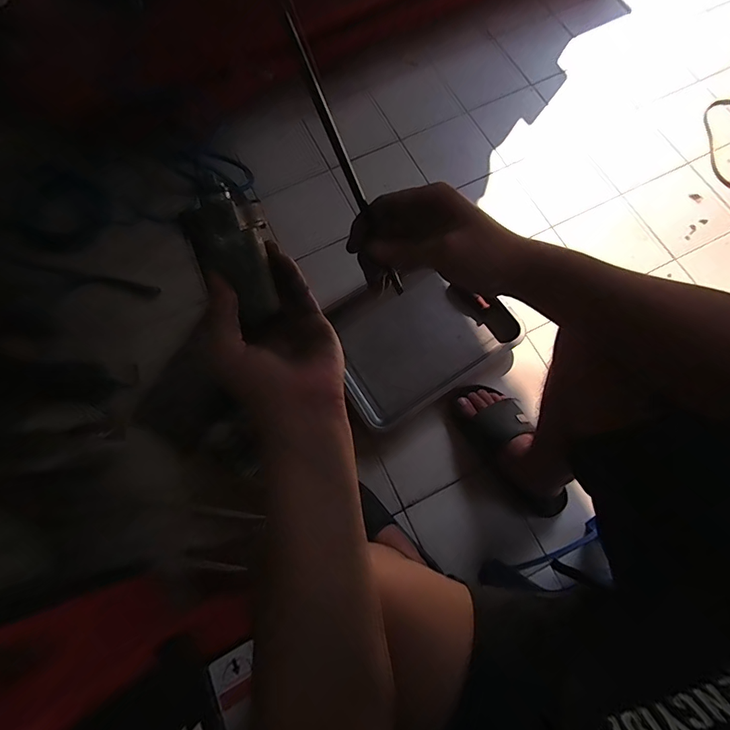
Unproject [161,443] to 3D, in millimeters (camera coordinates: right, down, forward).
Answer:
(-426, 163, 911)

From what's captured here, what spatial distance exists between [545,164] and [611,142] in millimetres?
175

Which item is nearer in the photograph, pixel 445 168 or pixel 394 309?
pixel 394 309

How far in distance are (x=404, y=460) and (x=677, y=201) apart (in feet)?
2.836

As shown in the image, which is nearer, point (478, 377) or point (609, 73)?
point (478, 377)

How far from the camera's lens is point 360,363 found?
86.9 cm

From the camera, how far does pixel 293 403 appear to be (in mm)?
297

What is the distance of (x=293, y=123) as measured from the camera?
1.047 m

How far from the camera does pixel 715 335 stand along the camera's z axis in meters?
0.298

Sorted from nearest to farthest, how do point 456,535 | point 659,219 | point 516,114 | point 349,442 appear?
point 349,442
point 456,535
point 659,219
point 516,114

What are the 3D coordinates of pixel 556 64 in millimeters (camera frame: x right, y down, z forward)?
(510, -799, 1052)

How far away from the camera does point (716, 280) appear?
883 millimetres

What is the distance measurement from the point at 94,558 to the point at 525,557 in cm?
75.1

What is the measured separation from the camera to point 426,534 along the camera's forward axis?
2.647 ft

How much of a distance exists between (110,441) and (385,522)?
583 millimetres

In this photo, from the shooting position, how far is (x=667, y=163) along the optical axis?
3.136 feet

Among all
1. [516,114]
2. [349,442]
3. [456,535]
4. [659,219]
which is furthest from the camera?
[516,114]

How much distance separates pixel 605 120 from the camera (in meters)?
0.998

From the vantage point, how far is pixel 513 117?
102.8 centimetres

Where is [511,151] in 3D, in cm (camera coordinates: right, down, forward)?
(36.5, -53.0, 100.0)

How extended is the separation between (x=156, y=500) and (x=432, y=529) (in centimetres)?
55.2

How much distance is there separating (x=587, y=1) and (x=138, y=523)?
1.762 m

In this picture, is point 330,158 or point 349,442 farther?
point 330,158
